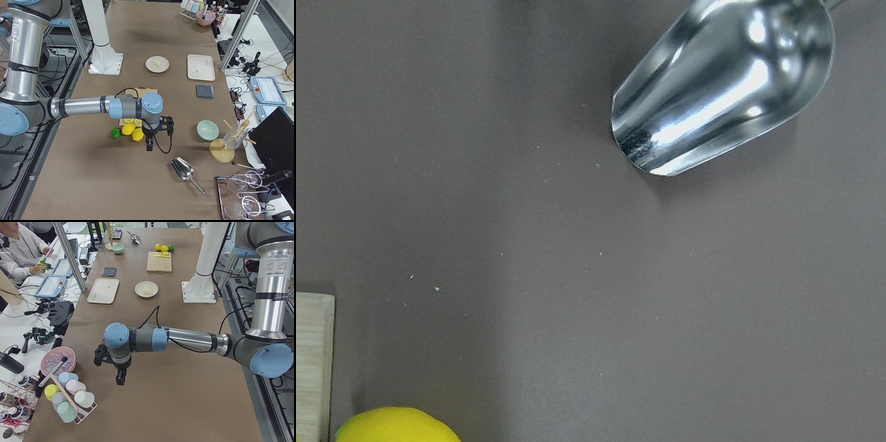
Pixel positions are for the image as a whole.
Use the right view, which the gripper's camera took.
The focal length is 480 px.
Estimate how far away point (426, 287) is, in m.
0.342
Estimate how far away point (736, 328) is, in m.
0.351
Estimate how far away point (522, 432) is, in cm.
34.8
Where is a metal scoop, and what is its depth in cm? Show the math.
Pixel: (724, 84)
Endpoints: (611, 124), (830, 19)
Apparent size = sqrt((830 - 611)^2 + (124 - 19)^2) = 243 px
Actual size ≈ 15.0 cm
Distance = focal length * actual size / apparent size = 480 * 15.0 / 243 = 29.6 cm
